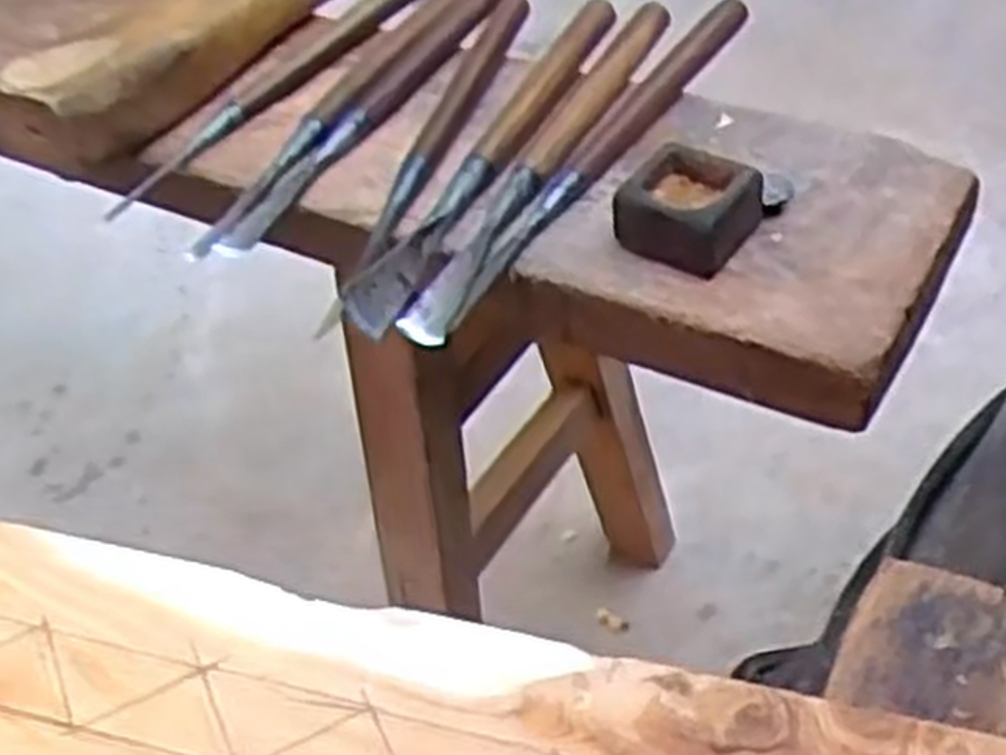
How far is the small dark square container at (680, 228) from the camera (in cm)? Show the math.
Edge pixels: (620, 185), (753, 232)
True span ≈ 5.7 cm
Apparent span = √((753 − 620)² + (232 − 185)²) = 141 px
Focal length ≈ 1240 px
Depth = focal length × true span / apparent span = 1240 × 5.7 / 141 = 50.1 cm
